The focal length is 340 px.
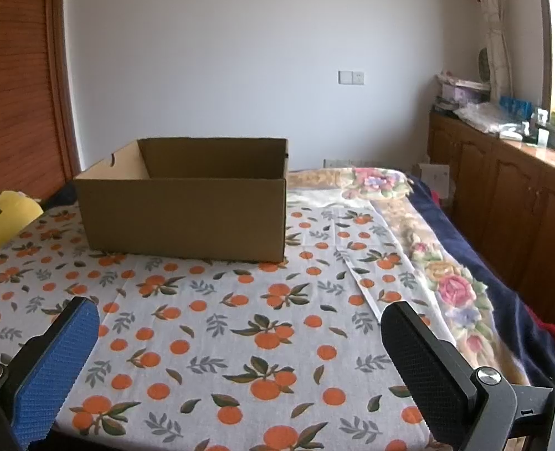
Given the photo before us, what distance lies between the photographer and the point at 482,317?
698mm

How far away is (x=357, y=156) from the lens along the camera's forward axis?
2296 mm

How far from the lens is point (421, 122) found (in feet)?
7.161

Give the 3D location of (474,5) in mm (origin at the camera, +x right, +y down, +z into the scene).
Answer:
(1488, -1523, 1775)

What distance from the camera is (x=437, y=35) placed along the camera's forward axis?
1.902 m

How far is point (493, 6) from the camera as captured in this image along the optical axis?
1.444 metres

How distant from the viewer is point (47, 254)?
0.460 metres

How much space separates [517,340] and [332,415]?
24.25 inches

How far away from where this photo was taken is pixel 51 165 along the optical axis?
44.45 inches

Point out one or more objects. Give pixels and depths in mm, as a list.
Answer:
- floral cover (443, 257): 924 mm

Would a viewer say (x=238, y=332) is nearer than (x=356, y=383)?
No

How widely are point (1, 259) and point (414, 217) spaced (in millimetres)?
1194

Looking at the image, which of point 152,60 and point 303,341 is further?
point 152,60

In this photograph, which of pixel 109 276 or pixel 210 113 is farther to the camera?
pixel 210 113

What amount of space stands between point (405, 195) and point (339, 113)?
40.44 inches

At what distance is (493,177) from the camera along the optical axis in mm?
1496

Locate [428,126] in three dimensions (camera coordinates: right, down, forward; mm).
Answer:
(1094, -682, 2187)

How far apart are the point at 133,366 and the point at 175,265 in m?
0.186
